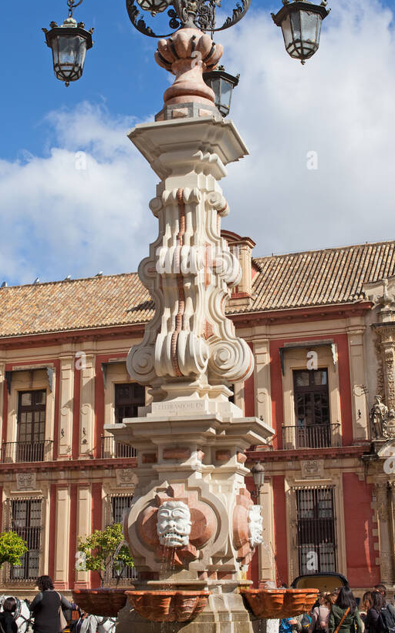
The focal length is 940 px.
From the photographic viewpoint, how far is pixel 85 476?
28.0 metres

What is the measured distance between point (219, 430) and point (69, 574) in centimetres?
2096

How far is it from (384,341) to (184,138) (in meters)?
18.3

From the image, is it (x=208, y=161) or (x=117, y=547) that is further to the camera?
(x=117, y=547)

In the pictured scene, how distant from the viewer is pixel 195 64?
8.97 m

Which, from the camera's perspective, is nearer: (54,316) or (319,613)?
(319,613)

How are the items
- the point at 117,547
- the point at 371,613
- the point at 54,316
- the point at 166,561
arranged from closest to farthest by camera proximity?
the point at 166,561 < the point at 371,613 < the point at 117,547 < the point at 54,316

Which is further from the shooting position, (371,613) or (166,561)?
(371,613)

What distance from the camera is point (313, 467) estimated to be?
85.6 feet

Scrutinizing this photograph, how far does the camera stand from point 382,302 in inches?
1020

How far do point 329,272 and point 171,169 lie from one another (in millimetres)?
20389

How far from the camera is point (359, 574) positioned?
81.5ft

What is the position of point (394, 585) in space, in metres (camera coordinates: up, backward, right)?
(-6.87, -24.07, 5.03)

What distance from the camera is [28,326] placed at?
30497 mm

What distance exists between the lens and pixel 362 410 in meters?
25.9

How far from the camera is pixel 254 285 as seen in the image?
1139 inches

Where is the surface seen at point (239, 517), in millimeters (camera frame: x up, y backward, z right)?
(-1604, -7527, 336)

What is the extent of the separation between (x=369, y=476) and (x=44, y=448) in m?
9.90

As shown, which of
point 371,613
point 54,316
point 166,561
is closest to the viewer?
point 166,561

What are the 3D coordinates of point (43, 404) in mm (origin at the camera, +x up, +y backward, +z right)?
(-2759, -29391, -4811)

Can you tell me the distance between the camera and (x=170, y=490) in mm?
7456

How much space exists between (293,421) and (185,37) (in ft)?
61.5

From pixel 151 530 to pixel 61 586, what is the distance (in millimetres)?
21192
